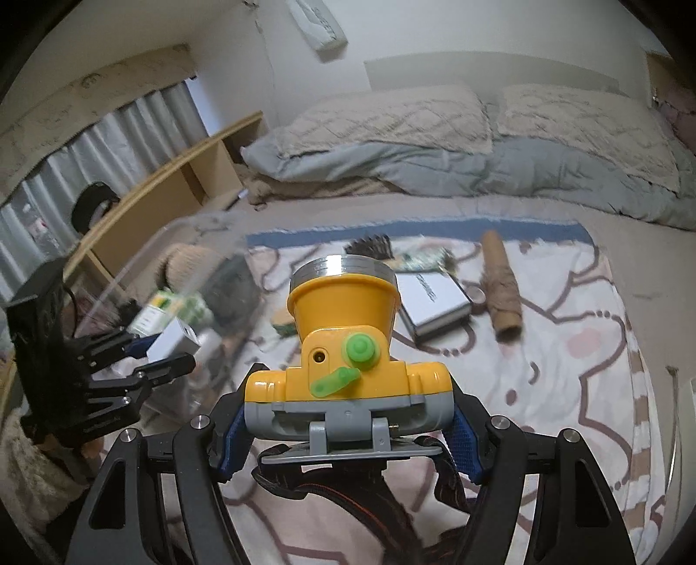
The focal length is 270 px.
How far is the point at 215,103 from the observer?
3.342 feet

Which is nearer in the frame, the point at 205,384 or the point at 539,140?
the point at 205,384

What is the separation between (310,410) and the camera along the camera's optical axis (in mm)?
77

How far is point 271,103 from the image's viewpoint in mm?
1003

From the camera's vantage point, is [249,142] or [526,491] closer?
[526,491]

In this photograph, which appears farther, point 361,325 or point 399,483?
point 399,483

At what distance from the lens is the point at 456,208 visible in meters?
0.606

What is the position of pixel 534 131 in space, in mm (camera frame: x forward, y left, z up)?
(500, -506, 463)

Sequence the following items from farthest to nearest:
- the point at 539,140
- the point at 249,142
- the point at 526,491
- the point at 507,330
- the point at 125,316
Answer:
the point at 249,142 > the point at 539,140 > the point at 125,316 > the point at 507,330 > the point at 526,491

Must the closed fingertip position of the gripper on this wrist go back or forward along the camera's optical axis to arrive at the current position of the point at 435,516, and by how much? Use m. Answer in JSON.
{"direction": "forward", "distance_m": 0.081}

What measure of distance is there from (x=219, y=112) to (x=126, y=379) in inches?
59.54

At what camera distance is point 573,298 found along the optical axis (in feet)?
1.073

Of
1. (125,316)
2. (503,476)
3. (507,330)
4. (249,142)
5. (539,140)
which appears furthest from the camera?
(249,142)

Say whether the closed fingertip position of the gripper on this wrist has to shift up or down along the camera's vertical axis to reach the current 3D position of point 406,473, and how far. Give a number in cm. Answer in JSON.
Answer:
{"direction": "down", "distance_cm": 16.2}

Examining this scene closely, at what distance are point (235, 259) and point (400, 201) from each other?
0.469 meters

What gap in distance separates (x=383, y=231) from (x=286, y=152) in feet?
1.571

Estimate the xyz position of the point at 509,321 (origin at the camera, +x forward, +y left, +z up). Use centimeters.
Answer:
(31.9, -21.6, -3.0)

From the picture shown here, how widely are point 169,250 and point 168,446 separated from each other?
48.7 cm

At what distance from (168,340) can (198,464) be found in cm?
16.6

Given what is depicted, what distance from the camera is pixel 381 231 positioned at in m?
0.588

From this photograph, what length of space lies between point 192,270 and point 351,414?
0.451 m

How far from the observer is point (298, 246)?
62.6 centimetres

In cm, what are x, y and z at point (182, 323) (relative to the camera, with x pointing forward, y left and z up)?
(19.7, 14.3, -2.1)

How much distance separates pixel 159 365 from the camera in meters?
0.161

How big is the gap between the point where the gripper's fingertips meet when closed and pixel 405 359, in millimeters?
254

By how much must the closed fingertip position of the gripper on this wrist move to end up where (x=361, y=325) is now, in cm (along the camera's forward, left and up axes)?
(-4.1, -0.3, 2.8)

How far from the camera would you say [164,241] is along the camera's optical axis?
479 mm
